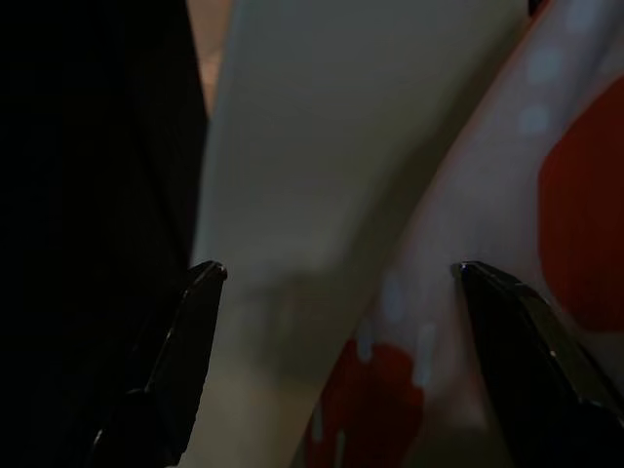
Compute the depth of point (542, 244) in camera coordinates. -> That's 4.5 inches.
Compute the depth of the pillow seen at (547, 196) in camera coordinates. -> That's 4.5 inches.
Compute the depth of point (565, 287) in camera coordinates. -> That's 4.3 inches.
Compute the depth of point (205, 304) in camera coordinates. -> That's 4.0 inches.
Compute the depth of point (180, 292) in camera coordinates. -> That's 3.3 inches.
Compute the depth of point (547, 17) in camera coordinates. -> That's 4.4 inches.
